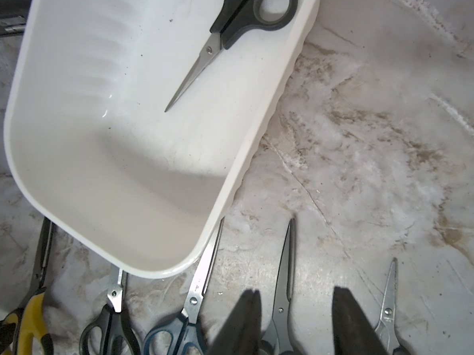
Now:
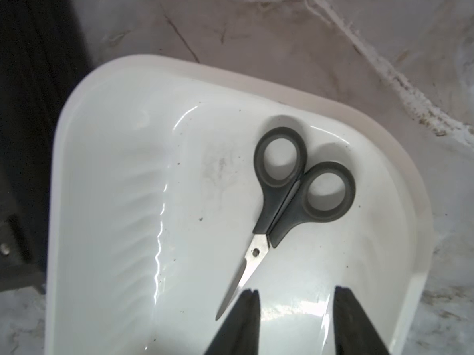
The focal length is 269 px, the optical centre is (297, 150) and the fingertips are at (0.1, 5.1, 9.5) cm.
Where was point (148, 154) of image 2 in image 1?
out of view
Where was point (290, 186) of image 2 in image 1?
out of view
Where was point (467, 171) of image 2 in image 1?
[386, 12]
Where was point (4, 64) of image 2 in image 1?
out of view
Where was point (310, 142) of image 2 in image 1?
out of view
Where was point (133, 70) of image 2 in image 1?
out of view
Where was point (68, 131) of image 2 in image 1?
out of view
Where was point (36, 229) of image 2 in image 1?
out of view
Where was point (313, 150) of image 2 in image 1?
out of view
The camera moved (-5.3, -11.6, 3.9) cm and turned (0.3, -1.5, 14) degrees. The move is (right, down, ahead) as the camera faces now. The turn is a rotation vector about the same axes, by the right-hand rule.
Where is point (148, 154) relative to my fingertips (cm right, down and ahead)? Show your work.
Match in image 1: out of view, so can't triangulate
Depth by eye ≈ 17.1 cm
Right of the camera = (x - centre x) · depth / focal length = (148 - 297) · 17.1 / 269 = -9.5 cm
Down from the camera = (y - centre y) · depth / focal length = (154 - 150) · 17.1 / 269 = 0.3 cm
From the fingertips = (right, down, depth) - fingertips = (-9.5, 0.3, 17.1) - (0.1, 5.1, 9.5) = (-9.6, -4.8, 7.6) cm
Would the fingertips close on that exact spot? no
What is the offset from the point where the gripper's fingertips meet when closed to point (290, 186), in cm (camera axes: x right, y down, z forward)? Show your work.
Match in image 1: out of view, so can't triangulate
Depth by eye ≈ 16.4 cm
Right of the camera = (x - centre x) · depth / focal length = (290 - 297) · 16.4 / 269 = -0.4 cm
Down from the camera = (y - centre y) · depth / focal length = (186 - 150) · 16.4 / 269 = 2.2 cm
From the fingertips = (right, down, depth) - fingertips = (-0.4, 2.2, 16.4) - (0.1, 5.1, 9.5) = (-0.5, -2.9, 6.9) cm
Would the fingertips close on that exact spot? no
